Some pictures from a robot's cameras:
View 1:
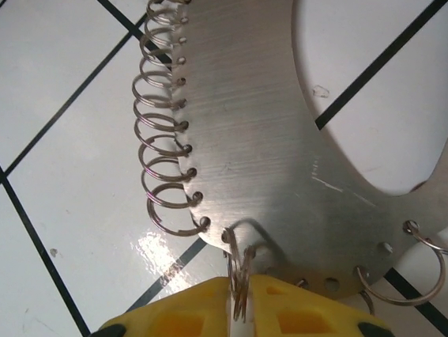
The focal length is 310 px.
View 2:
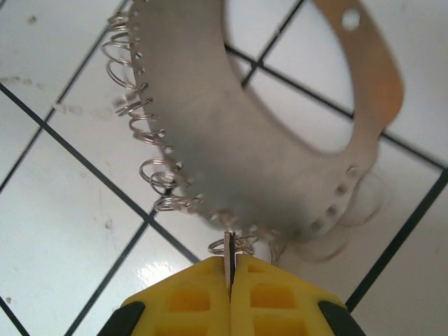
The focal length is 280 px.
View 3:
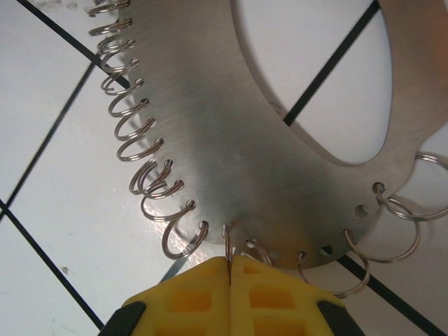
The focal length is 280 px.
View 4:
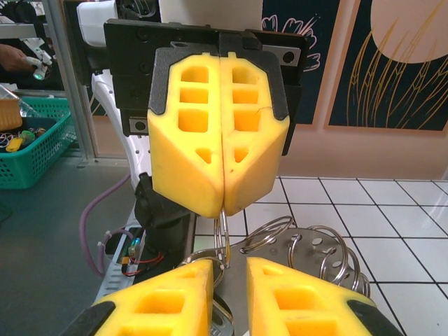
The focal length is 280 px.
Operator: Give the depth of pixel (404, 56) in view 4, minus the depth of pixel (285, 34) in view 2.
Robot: 485 millimeters.
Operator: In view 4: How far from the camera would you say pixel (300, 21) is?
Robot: ~585 millimeters.
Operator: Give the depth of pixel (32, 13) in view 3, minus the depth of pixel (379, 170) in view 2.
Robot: 36 millimeters.
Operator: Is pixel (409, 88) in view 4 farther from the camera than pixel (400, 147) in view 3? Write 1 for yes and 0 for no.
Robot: 1
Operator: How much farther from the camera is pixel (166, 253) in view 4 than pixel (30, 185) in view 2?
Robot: 279 millimeters.
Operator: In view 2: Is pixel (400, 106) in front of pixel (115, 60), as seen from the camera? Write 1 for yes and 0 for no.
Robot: 1
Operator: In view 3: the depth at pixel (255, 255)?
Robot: ~108 millimeters.
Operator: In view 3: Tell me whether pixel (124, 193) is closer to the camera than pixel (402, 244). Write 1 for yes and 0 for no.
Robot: 0
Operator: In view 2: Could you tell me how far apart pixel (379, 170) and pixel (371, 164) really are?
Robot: ~4 millimeters.
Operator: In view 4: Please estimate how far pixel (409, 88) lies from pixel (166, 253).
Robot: ~673 millimeters.
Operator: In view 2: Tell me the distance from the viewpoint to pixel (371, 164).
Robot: ~123 millimeters.
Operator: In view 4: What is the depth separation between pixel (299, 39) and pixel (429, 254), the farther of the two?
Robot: ~354 millimeters.
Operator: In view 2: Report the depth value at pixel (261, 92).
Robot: ~141 millimeters.
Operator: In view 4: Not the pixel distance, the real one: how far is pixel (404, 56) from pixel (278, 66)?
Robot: ~681 millimeters.
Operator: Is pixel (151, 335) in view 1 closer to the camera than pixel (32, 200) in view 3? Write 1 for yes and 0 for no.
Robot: 1
